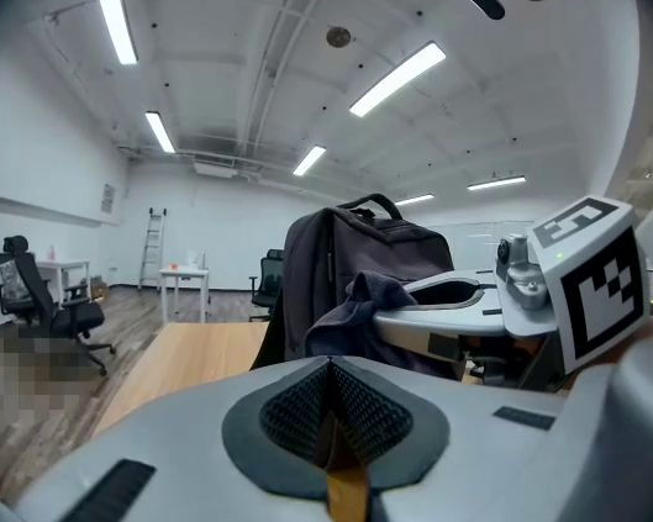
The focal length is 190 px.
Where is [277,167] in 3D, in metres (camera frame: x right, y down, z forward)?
(-1.136, -2.171, 3.993)

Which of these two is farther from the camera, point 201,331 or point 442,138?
point 442,138

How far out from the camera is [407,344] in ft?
0.416

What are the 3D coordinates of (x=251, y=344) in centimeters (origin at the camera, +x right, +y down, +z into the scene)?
(-25.8, 28.6, 57.9)

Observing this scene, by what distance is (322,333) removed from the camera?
0.148 m

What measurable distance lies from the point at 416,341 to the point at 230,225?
15.765ft

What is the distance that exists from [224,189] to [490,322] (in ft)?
16.717

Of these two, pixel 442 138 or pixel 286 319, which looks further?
pixel 442 138

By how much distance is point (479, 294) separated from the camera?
0.114 meters

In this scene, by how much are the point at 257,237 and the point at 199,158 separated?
2295 millimetres

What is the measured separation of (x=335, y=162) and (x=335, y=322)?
17.283 feet

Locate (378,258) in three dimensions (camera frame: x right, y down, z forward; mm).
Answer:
(73, -4, 256)

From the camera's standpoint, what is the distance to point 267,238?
4593 millimetres

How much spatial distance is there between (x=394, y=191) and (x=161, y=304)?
677.0cm

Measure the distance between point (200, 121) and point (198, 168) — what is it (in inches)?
43.29

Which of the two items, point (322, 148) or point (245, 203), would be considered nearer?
point (322, 148)

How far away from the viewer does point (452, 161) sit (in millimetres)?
3800

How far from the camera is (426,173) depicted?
14.903ft

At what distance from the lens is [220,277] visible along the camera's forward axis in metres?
4.114

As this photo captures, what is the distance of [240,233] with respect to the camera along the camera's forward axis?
429.8 centimetres

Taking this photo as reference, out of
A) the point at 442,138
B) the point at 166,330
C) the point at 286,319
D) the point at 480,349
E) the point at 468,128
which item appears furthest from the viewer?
the point at 442,138

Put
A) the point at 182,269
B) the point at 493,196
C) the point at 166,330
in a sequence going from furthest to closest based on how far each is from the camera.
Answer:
the point at 493,196 → the point at 182,269 → the point at 166,330

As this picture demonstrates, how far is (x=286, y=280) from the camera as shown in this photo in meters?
0.232
